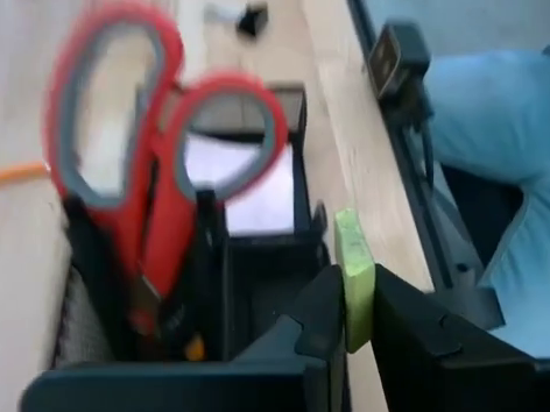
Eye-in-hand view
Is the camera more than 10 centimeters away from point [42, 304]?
Yes.
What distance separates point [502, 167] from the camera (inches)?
Approx. 22.9 inches.
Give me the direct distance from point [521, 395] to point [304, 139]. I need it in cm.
Approx. 26.4 centimeters.
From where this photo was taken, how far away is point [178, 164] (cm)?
Approx. 13.3 centimeters.
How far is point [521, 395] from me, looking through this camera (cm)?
Approx. 3.5 centimeters.
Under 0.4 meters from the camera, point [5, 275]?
Yes.
